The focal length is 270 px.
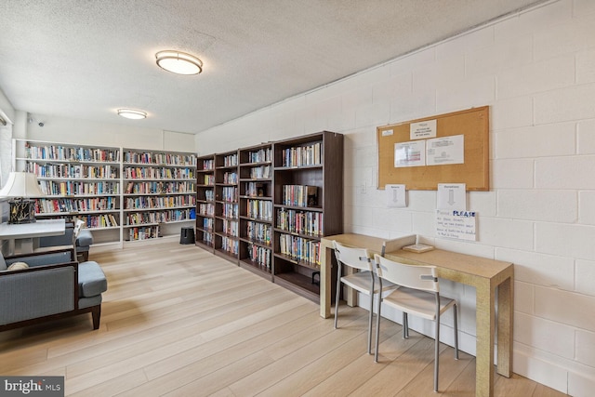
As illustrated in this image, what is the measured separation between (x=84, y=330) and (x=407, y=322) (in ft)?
9.55

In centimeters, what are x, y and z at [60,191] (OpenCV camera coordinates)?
(-431, -14, 483)

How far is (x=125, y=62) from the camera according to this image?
270 centimetres

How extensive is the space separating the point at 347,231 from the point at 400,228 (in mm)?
648

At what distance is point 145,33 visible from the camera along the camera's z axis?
2178 mm

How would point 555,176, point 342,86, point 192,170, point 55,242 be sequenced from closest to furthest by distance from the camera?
1. point 555,176
2. point 342,86
3. point 55,242
4. point 192,170

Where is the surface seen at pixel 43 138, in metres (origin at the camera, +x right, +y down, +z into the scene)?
(-4.65, -1.11, 4.85)

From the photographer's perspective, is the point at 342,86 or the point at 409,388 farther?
the point at 342,86

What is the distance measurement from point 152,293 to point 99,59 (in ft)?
8.51

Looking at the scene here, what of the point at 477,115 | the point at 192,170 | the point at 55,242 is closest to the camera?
the point at 477,115

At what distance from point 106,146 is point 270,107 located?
143 inches

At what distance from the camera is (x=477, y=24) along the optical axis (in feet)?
6.61

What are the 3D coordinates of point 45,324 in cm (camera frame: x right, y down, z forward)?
(-238, 118, 250)

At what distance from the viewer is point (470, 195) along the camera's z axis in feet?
6.83

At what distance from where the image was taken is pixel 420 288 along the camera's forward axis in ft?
5.71

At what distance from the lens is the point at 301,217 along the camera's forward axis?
10.8ft

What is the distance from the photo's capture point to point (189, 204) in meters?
6.25

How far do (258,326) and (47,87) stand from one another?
3.99 meters

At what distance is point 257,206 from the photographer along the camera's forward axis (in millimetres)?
4098

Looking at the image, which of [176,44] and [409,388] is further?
[176,44]

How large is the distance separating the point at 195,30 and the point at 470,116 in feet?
7.48

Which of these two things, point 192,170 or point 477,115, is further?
point 192,170

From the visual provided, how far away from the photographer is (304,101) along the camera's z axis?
3.53 meters
